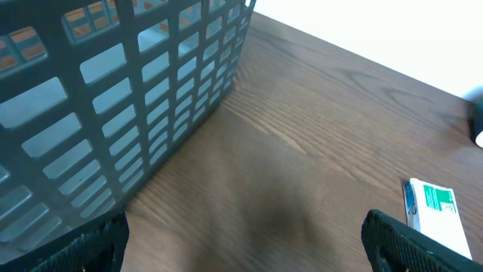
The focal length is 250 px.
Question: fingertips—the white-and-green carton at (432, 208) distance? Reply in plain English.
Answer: The distance from the fingertips to the white-and-green carton is 31.3 centimetres.

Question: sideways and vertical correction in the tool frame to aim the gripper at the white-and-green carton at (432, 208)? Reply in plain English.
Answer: In the gripper frame, pointing the fingers straight at the white-and-green carton at (432, 208) calls for a shift of 23.2 centimetres right and 13.8 centimetres down.

